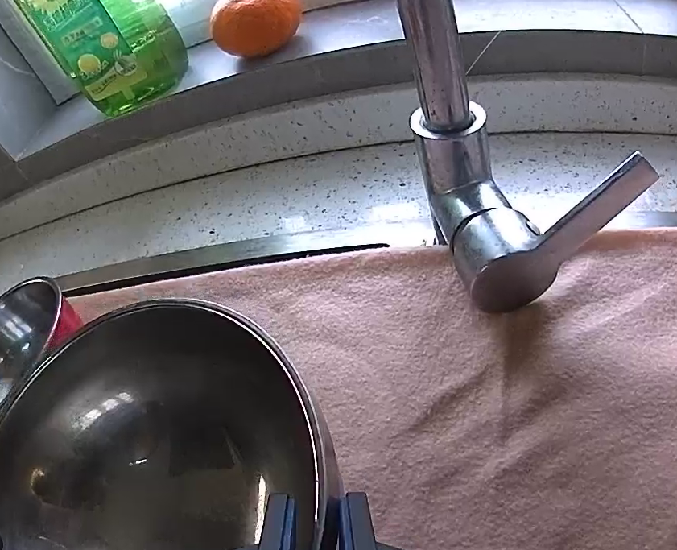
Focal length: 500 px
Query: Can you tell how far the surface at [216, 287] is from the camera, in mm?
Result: 295
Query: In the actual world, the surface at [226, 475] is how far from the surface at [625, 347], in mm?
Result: 178
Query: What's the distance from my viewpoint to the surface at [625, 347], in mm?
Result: 198
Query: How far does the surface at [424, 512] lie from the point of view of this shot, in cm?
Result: 18.1
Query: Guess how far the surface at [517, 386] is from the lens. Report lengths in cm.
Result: 20.3
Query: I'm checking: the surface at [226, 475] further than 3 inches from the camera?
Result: yes
